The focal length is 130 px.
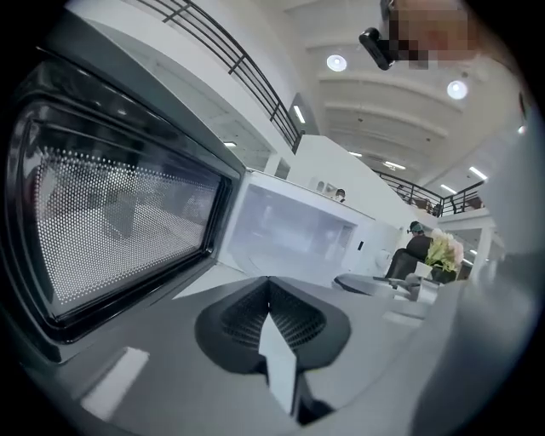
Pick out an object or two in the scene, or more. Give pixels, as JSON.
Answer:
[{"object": "door", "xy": [111, 221]}, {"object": "seated person", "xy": [412, 251]}]

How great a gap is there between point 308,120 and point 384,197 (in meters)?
3.565

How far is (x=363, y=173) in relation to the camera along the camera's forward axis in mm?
2718

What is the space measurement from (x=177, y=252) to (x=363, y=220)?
385 millimetres

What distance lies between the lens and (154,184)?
93 mm

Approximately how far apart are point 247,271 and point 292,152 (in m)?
4.190

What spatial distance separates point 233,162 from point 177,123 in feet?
0.397

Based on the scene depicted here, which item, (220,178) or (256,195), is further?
(256,195)

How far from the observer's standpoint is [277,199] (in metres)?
0.286

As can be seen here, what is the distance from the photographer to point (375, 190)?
101.30 inches

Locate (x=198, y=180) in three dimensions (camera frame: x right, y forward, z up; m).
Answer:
(-0.095, 0.156, 0.048)

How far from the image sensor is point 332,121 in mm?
4017

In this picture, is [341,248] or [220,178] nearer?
[220,178]

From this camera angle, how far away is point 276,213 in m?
0.291

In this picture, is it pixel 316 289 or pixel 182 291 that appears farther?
pixel 182 291

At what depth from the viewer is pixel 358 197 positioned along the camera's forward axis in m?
2.706

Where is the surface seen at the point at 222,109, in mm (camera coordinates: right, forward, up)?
(-922, 1990, 2102)

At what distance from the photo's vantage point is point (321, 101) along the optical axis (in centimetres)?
347.7
